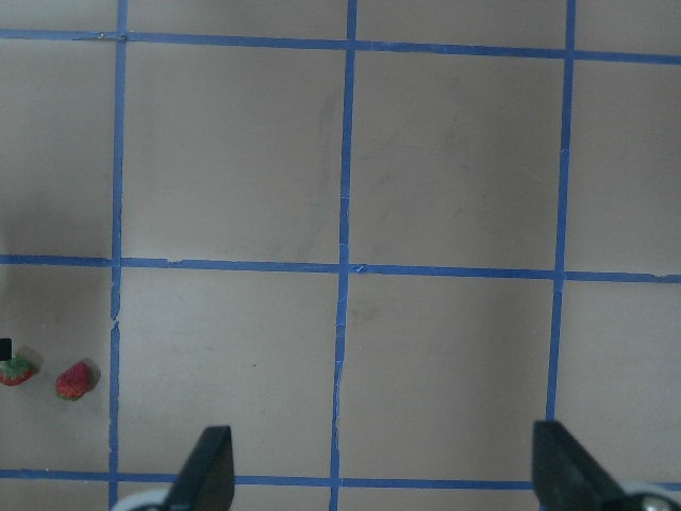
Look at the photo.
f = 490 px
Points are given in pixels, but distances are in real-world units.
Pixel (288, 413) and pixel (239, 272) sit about 16 cm from each other.
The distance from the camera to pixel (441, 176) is 53 cm.
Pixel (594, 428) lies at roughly 54 cm from the camera.
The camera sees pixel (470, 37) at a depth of 52 cm.
